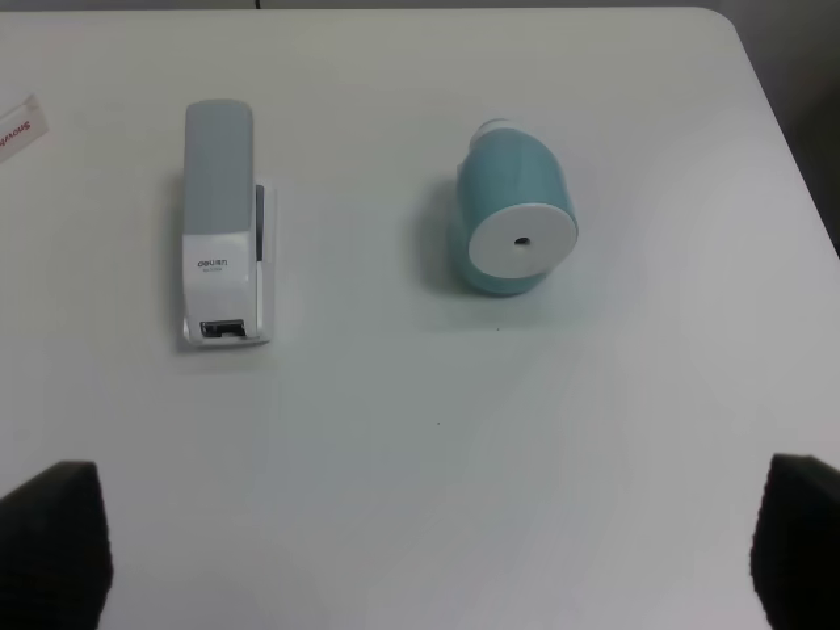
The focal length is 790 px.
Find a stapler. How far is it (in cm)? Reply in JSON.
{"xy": [229, 206], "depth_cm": 43.0}
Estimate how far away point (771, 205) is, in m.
0.522
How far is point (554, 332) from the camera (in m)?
0.461
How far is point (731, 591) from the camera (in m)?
0.373
